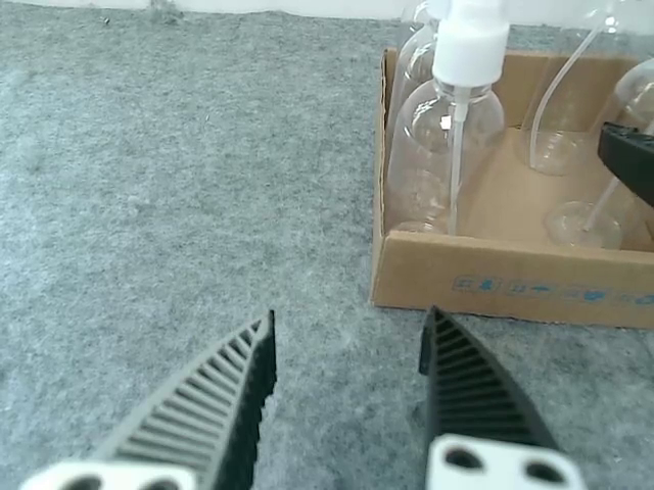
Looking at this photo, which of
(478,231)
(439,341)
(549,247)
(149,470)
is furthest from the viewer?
(478,231)

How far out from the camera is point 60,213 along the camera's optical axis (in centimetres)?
28.1

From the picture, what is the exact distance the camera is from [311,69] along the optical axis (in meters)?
0.376

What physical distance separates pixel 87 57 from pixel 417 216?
344 mm

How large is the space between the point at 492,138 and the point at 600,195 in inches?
5.59

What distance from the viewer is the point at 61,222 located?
0.277 metres

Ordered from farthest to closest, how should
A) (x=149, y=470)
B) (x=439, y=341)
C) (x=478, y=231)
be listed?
(x=478, y=231) → (x=439, y=341) → (x=149, y=470)

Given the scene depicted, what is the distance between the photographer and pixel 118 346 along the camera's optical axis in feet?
0.734

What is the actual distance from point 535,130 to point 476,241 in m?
0.172

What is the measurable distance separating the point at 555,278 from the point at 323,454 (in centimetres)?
12.1

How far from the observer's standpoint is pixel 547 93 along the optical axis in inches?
11.52

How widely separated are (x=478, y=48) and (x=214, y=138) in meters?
0.217

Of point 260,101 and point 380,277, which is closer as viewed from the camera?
point 380,277

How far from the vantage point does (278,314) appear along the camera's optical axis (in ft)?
0.760

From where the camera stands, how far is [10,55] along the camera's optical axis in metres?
0.405

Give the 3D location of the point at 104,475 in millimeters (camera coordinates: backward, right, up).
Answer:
(-71, -34, -35)

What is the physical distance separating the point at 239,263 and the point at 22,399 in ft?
0.383

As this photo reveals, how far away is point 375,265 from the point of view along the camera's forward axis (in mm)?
217

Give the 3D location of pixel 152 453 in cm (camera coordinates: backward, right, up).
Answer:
(-7.8, -2.9, -3.5)

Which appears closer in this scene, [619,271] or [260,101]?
[619,271]

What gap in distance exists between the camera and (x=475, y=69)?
15.3 centimetres

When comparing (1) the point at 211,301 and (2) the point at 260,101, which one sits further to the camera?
(2) the point at 260,101

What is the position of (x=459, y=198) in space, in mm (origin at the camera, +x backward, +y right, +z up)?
(-203, 59, 22)
